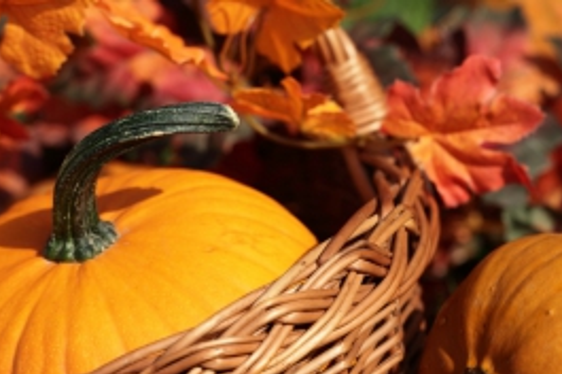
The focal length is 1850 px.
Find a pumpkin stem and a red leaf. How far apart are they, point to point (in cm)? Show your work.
Pumpkin stem: pixel (102, 149), depth ~ 82.4 cm
Red leaf: pixel (463, 128), depth ~ 92.1 cm
Gap across the image ~ 17.1 cm
Depth gap = 92.1 - 82.4 = 9.7 cm
Total distance = sqrt(gap across the image**2 + depth gap**2) = sqrt(17.1**2 + 9.7**2) = 19.7 cm
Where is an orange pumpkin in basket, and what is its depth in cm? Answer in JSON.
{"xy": [94, 270], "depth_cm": 84.7}
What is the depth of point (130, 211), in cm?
89.9
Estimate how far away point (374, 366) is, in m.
0.847
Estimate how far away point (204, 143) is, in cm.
104.8
